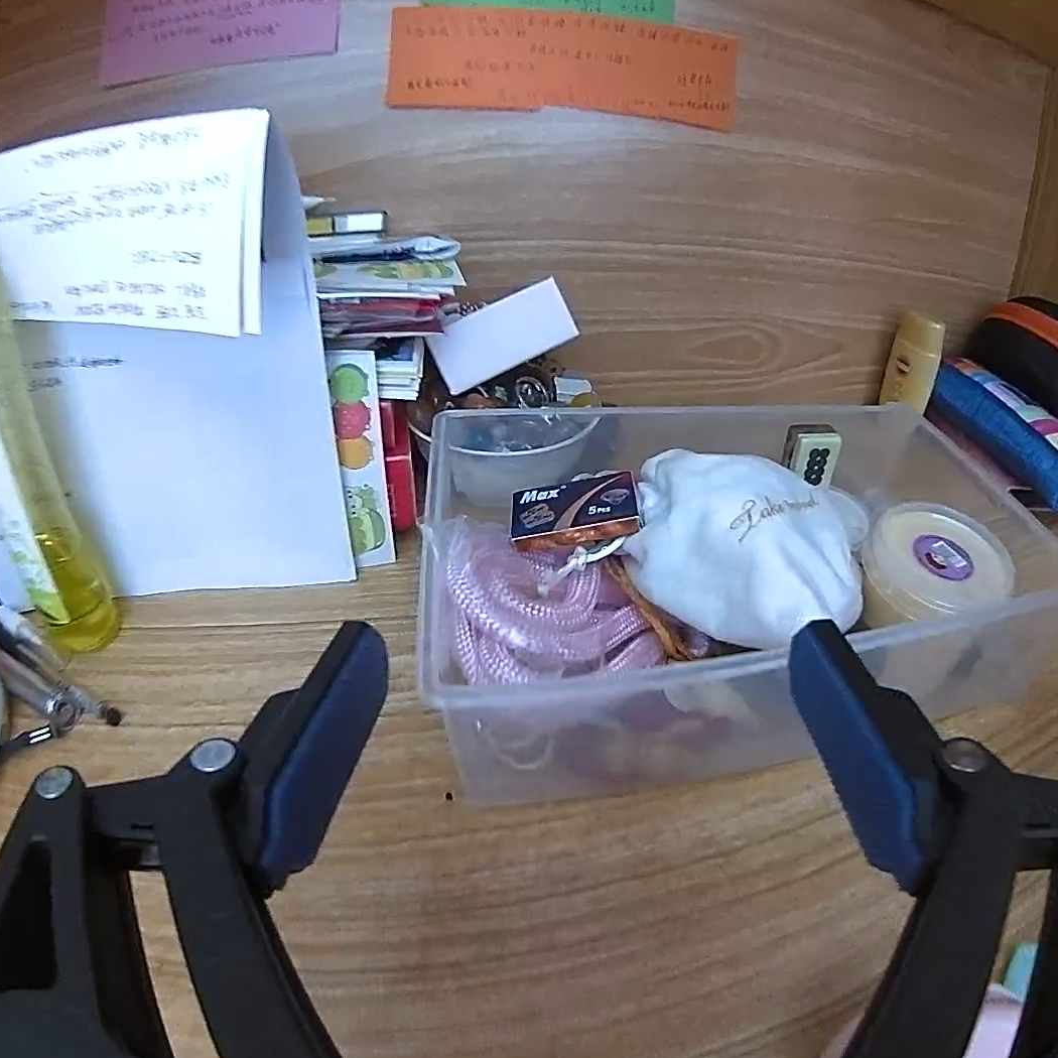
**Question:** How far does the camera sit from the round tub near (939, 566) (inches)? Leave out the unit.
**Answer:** 8.3

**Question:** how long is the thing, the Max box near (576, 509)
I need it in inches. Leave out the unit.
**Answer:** 1.8

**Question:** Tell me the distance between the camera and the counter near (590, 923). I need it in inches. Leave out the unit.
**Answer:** 6.0

